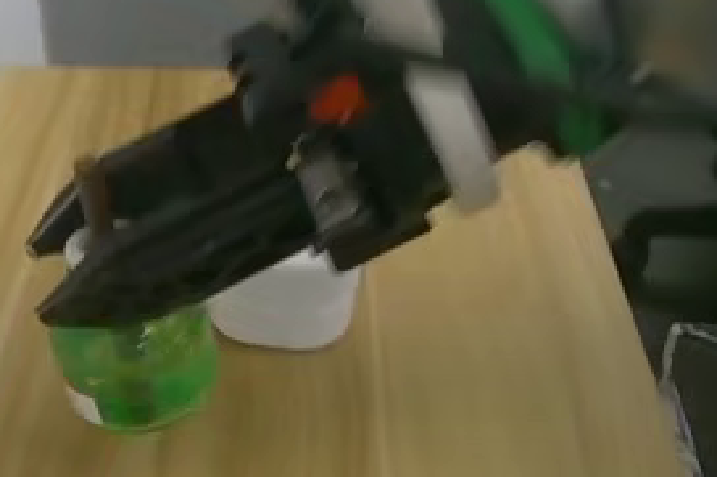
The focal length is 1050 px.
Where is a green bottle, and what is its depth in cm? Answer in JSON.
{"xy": [138, 370], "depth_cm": 29.7}
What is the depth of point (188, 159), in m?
0.264
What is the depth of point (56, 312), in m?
0.281
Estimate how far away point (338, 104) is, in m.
0.235
